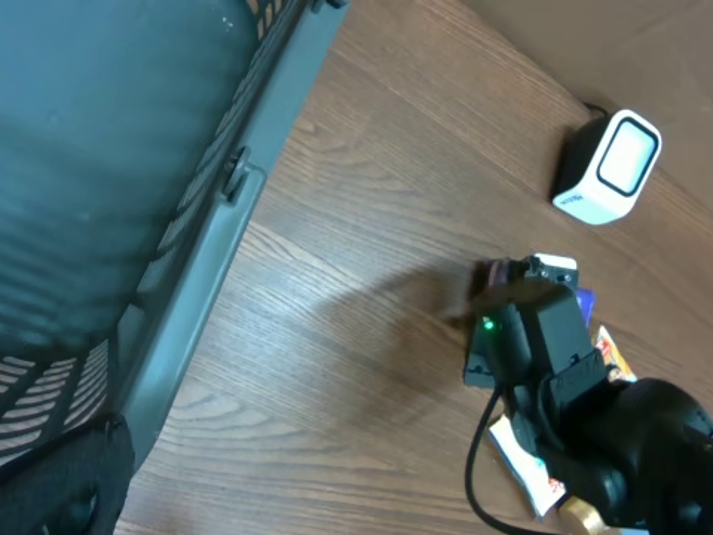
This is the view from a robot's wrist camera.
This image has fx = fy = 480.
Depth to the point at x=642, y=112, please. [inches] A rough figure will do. 25 inches
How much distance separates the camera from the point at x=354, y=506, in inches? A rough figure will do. 19 inches
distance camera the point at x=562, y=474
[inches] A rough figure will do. 12 inches
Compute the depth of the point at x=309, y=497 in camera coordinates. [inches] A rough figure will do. 19 inches
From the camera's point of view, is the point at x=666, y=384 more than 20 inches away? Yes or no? No
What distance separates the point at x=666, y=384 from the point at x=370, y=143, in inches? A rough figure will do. 14 inches
